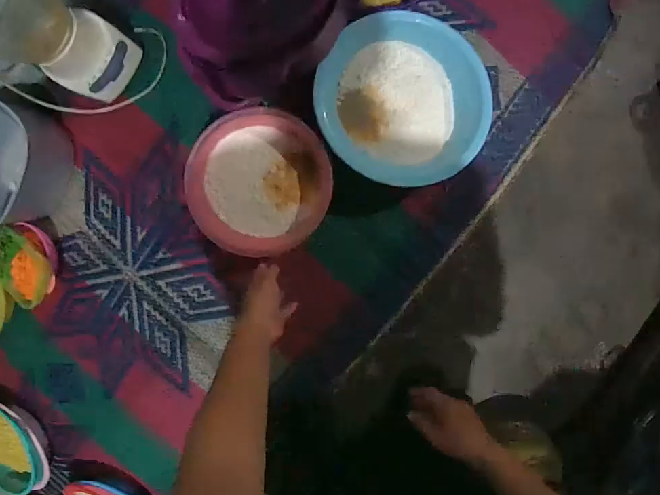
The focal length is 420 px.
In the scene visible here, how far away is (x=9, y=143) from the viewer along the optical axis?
0.58 metres

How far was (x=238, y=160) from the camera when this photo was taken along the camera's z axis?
2.257ft

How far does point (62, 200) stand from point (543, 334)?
107.2 centimetres

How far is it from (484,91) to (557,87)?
22.1 centimetres

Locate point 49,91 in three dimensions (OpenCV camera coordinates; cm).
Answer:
(-55.1, -30.5, 64.8)

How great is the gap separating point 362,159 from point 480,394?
566mm

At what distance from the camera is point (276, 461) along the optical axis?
2.665 feet

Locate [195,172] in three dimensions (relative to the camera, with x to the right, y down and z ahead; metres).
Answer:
(-0.231, -0.129, 0.687)

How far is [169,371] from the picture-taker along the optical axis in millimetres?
807

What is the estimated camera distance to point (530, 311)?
800mm

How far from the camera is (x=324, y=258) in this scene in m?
0.75

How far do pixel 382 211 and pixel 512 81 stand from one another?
372 millimetres

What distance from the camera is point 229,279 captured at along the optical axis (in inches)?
31.22

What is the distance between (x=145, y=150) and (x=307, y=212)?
357 mm

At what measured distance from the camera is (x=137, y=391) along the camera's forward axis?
81.2 centimetres

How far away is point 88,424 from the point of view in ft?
2.73

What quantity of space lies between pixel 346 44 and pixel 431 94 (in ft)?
0.56

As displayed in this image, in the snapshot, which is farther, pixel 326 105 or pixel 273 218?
pixel 273 218

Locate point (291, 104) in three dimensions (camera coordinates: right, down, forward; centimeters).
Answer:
(-6.2, -23.3, 64.9)

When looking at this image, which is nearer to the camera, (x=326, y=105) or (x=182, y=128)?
(x=326, y=105)
